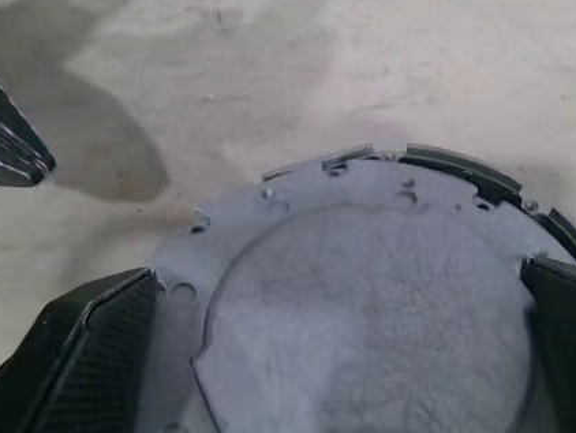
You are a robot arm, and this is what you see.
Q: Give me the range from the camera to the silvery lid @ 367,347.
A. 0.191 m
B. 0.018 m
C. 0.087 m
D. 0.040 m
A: C.
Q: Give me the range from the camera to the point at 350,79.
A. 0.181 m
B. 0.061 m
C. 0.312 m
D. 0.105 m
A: A.
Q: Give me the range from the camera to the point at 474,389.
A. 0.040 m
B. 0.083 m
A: B.
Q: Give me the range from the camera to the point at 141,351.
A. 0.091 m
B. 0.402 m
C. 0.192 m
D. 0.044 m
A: A.
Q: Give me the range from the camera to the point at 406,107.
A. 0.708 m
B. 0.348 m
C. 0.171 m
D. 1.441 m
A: C.
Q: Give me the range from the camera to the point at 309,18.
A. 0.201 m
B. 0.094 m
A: A.
